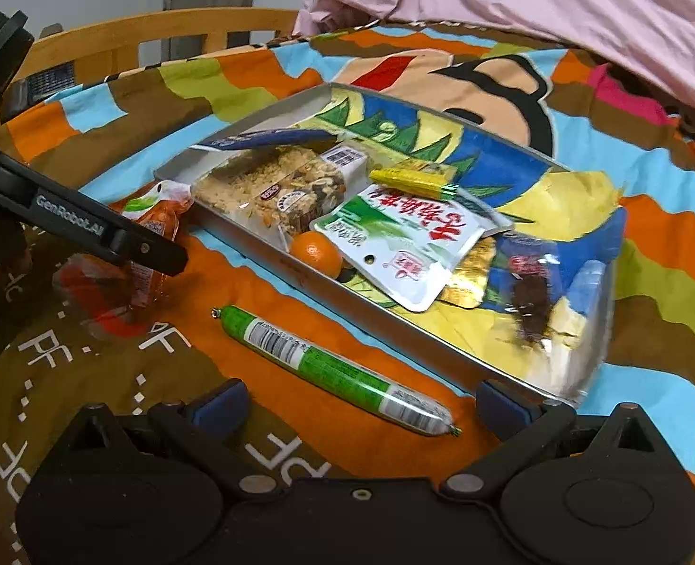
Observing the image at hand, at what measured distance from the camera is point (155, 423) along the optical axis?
75mm

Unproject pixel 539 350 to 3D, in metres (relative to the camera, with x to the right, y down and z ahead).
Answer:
(0.111, 0.039, 0.181)

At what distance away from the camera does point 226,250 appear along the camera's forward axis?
0.794 feet

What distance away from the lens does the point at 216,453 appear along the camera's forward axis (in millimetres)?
65

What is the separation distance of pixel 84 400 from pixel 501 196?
34.1cm

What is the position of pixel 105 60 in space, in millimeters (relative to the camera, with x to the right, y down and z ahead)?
(-397, -363, 389)

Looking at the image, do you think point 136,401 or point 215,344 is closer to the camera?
point 136,401

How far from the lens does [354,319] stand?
0.195m

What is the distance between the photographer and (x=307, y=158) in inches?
11.51

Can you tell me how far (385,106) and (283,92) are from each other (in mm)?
129

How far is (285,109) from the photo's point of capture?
1.186 feet

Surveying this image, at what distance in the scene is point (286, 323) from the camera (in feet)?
0.653

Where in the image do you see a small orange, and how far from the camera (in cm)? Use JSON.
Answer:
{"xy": [316, 251], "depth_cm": 20.2}

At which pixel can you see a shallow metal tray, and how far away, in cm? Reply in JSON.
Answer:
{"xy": [396, 320], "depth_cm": 17.1}

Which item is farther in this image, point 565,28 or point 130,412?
point 565,28

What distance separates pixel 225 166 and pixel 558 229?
0.970ft

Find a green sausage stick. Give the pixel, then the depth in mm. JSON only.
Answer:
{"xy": [332, 370], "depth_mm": 166}

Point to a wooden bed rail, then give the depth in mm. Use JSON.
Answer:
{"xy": [136, 35], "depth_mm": 403}

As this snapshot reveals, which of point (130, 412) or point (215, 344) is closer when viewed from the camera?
point (130, 412)

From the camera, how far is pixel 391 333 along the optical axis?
0.591ft

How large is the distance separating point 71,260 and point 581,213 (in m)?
0.384
